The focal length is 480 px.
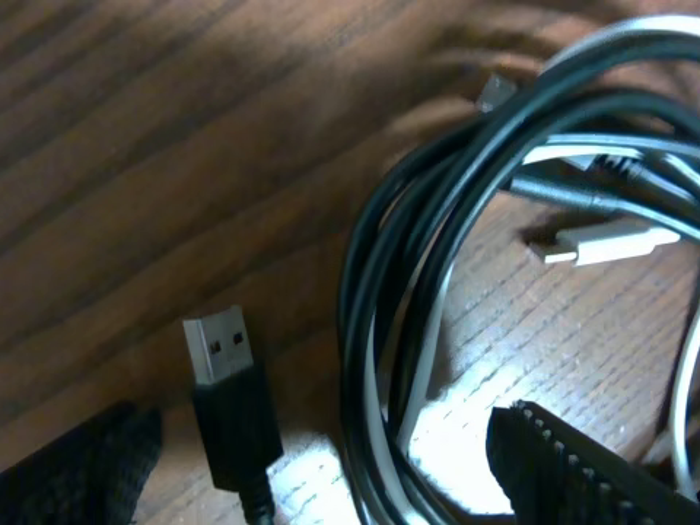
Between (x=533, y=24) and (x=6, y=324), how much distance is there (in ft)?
0.40

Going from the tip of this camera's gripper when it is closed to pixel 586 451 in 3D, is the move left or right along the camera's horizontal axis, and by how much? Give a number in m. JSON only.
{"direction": "right", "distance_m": 0.043}

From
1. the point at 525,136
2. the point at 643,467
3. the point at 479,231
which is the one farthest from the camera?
the point at 643,467

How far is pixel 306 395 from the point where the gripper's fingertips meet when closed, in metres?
0.01

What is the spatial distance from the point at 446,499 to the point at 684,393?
0.221 feet

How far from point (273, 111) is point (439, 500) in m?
0.10

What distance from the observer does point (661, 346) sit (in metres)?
0.12

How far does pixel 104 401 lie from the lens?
0.308 feet

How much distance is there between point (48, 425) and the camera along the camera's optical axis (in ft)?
0.30

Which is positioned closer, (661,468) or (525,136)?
(525,136)

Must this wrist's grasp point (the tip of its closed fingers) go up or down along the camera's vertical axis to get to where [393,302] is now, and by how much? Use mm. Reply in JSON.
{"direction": "up", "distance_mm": 26}

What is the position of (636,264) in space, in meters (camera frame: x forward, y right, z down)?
(0.117, 0.069, 0.001)

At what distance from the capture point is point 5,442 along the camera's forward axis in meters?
0.09

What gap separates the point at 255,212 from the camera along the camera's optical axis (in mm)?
95

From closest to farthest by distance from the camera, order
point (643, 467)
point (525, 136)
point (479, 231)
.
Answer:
1. point (525, 136)
2. point (479, 231)
3. point (643, 467)

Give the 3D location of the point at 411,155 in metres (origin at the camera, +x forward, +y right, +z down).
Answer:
(0.089, 0.011, -0.020)

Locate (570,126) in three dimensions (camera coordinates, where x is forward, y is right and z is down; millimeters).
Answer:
(88, 40, -25)

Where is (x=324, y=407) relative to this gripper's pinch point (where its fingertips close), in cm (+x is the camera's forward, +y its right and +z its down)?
(1.0, 0.0, -0.2)

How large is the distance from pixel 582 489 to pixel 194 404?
0.07 metres

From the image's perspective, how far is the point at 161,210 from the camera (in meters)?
0.09

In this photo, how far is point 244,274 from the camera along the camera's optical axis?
0.316 ft

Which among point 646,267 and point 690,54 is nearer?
point 690,54

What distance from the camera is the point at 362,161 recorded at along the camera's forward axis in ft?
0.32

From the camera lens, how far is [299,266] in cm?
9.9

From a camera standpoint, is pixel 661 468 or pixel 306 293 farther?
pixel 661 468

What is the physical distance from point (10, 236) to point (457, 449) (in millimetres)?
106

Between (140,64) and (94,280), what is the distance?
42 mm
